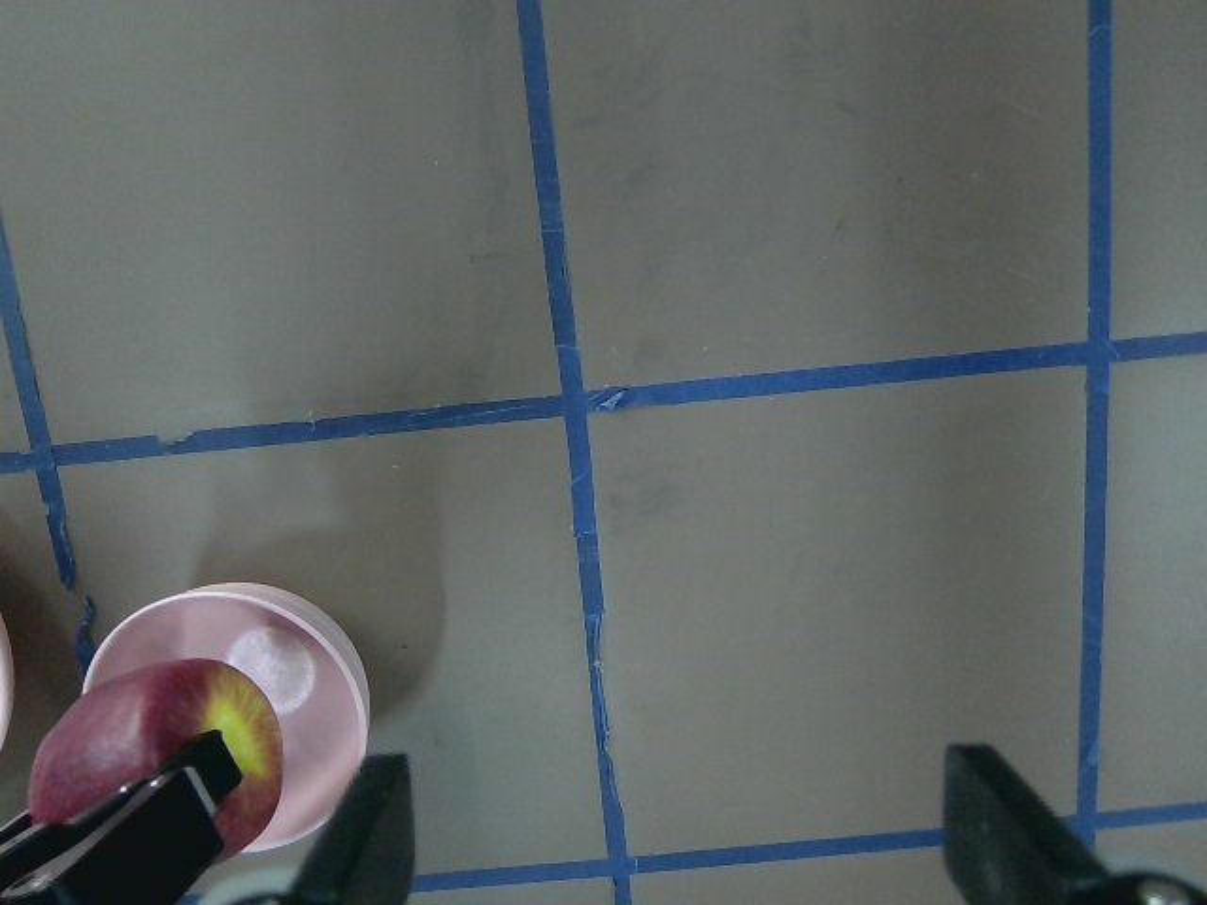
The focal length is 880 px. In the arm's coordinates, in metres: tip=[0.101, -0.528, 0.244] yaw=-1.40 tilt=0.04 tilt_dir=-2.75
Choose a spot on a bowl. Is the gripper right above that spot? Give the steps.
Bowl: pixel (261, 630)
Where the gripper would land: (633, 507)
Offset right in the image ≈ -0.177 m
Offset up in the image ≈ -0.055 m
Image right, in the arm's axes = (cos(yaw), sin(yaw)) = (cos(-1.40), sin(-1.40)) = (0.170, -0.985)
Image up, in the arm's axes = (-sin(yaw), cos(yaw)) = (0.985, 0.170)
Move = offset right * image right + offset up * image up = -0.177 * (0.170, -0.985) + (-0.055) * (0.985, 0.170) = (-0.084, 0.165) m
Target = tip + move = (0.101, -0.528) + (-0.084, 0.165) = (0.017, -0.363) m
Distance to move = sqrt((-0.084)^2 + 0.165^2) = 0.185 m
Lined up (within 0.02 m)? 0.185 >= 0.02, so no
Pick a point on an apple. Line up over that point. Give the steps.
Apple: pixel (136, 721)
Where the gripper would land: (633, 507)
Offset right in the image ≈ -0.178 m
Offset up in the image ≈ -0.050 m
Image right, in the arm's axes = (cos(yaw), sin(yaw)) = (cos(-1.40), sin(-1.40)) = (0.170, -0.985)
Image up, in the arm's axes = (-sin(yaw), cos(yaw)) = (0.985, 0.170)
Move = offset right * image right + offset up * image up = -0.178 * (0.170, -0.985) + (-0.050) * (0.985, 0.170) = (-0.080, 0.167) m
Target = tip + move = (0.101, -0.528) + (-0.080, 0.167) = (0.021, -0.361) m
Distance to move = sqrt((-0.080)^2 + 0.167^2) = 0.185 m
Lined up before moving (within 0.02 m)? 0.185 >= 0.02, so no
